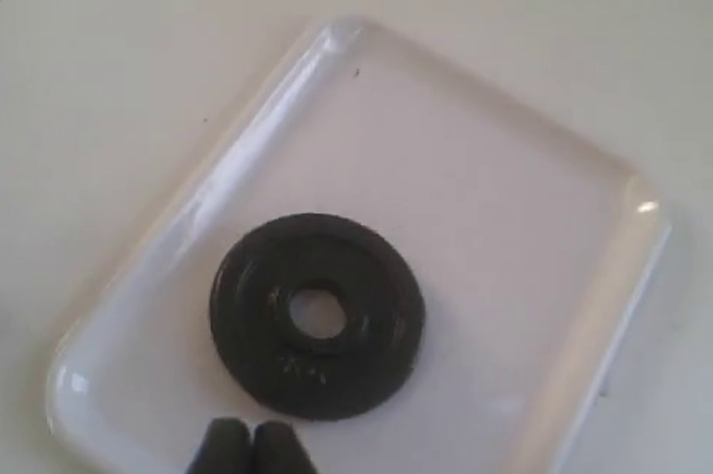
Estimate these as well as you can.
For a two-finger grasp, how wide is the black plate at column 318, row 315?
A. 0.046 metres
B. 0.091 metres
B

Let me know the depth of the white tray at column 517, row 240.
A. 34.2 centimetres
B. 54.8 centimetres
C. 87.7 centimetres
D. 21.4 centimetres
A

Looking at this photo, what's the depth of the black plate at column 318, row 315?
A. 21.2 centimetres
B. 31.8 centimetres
B

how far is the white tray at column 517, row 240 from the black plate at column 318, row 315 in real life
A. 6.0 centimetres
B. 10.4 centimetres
B

